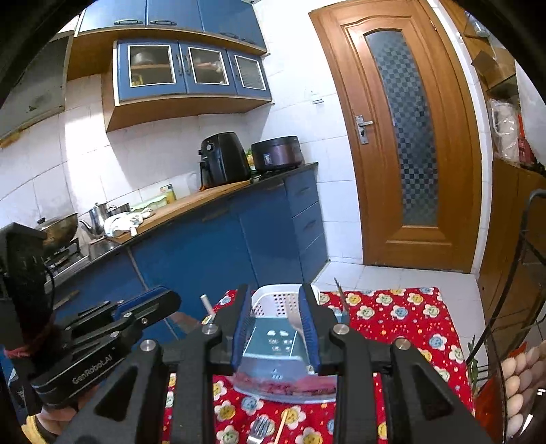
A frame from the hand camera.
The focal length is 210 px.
[INFO] farther from viewpoint the point at (421, 285) vs the blue utensil caddy located at (273, 336): point at (421, 285)
[INFO] the white perforated basket located at (276, 301) depth value (mm): 433
[INFO] the blue utensil caddy located at (273, 336) to the point at (434, 207) straight line (mm): 1295
[INFO] the white perforated basket located at (276, 301) to the point at (219, 398) straight line (mm): 236
[INFO] direct distance the point at (272, 143)–the point at (421, 285) (mm): 1313
[INFO] the point at (272, 143) observed depth (mm): 1176
